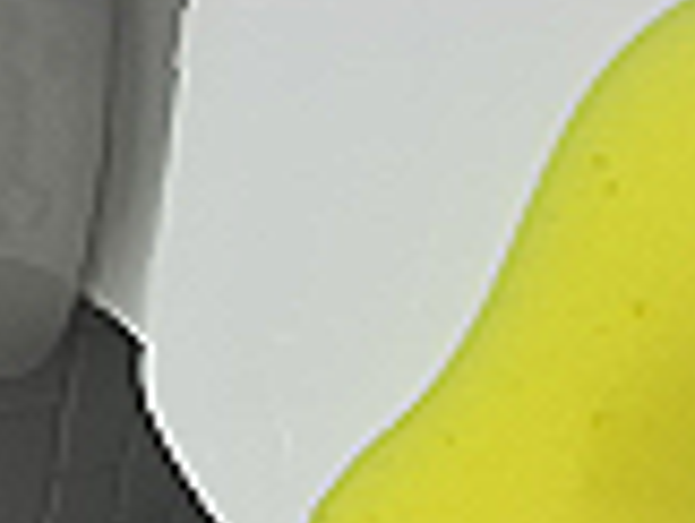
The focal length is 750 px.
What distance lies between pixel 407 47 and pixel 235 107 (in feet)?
0.351

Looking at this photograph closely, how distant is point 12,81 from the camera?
0.464m

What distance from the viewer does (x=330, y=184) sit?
32.0 centimetres

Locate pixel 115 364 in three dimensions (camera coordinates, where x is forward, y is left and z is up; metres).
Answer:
(0.770, 0.233, -0.104)

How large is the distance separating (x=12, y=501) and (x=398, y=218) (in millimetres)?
609

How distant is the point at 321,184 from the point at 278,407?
104mm

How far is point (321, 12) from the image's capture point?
0.318m

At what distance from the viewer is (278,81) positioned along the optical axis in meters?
0.340

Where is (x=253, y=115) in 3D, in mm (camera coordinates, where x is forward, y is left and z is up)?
(353, 44, 68)

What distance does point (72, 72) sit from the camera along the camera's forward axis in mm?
486

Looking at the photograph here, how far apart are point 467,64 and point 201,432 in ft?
0.738

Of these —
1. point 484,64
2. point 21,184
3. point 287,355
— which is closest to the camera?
point 484,64

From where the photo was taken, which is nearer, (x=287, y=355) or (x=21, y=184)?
(x=287, y=355)

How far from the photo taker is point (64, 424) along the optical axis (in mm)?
747

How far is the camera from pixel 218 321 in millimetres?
375

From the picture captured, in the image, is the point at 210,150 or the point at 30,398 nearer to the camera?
the point at 210,150

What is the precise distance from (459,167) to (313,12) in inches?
4.11

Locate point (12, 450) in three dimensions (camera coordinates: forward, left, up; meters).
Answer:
(0.719, 0.314, -0.178)

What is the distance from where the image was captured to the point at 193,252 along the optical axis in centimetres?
38.8

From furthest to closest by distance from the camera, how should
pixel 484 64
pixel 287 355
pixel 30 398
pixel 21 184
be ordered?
pixel 30 398, pixel 21 184, pixel 287 355, pixel 484 64

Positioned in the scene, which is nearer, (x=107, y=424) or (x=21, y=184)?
(x=21, y=184)

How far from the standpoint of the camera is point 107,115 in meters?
0.510

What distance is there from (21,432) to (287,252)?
0.499 meters
